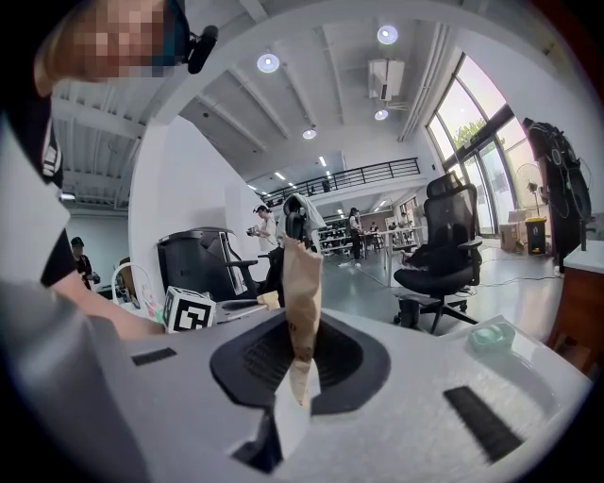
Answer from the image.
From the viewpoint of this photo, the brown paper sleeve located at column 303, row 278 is 0.08 m away.
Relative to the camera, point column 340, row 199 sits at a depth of 5.44 m.
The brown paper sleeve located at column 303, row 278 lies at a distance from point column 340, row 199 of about 5.77 m.
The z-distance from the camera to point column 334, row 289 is 2.13 m.
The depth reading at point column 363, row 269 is 2.87 m.
